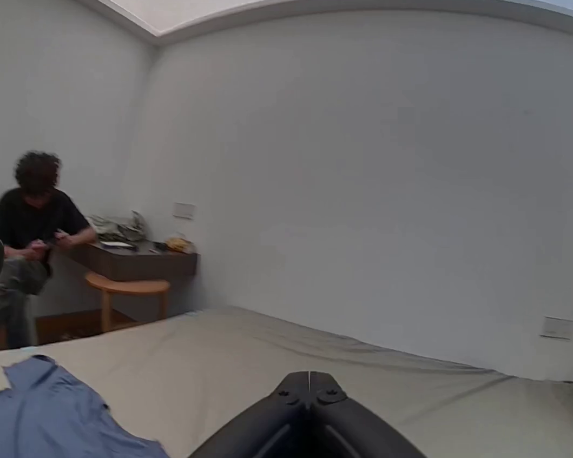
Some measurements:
- Is the point at (572, 352) out past 2000 millimeters from the camera?
- No
- Is the point at (156, 97) out past 5000 millimeters from the camera?
- No
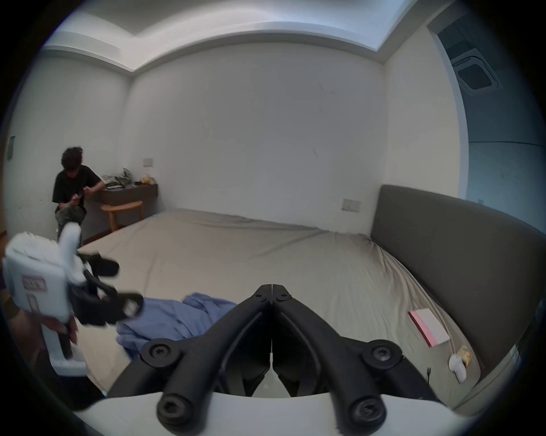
- Is the point at (331, 251) out past 600 millimeters from the camera?
- Yes
- Is the point at (371, 144) out past 580 millimeters from the camera?
- Yes
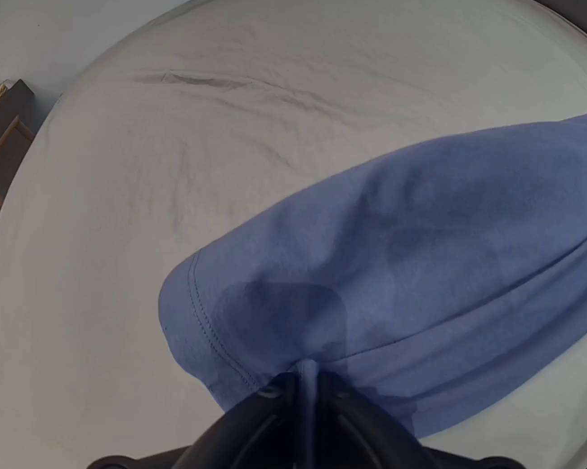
- Is the point at (412, 87) out past 95 millimeters from the camera?
- Yes
- Is the point at (477, 452) out past 45 millimeters from the camera?
- Yes
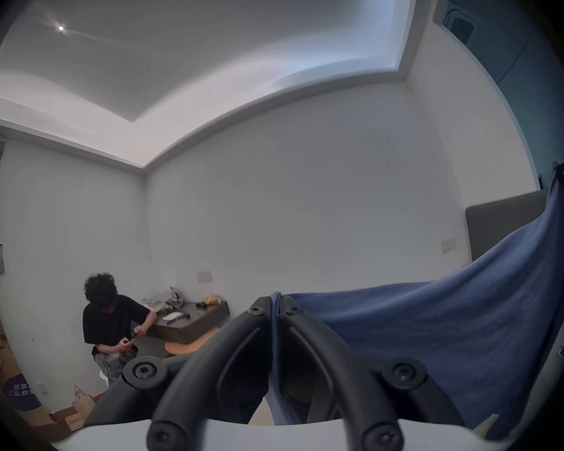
- Is the point at (218, 199) out past 3100 millimeters from the camera?
- No
- Is the point at (264, 236) out past 2000 millimeters from the camera?
- No
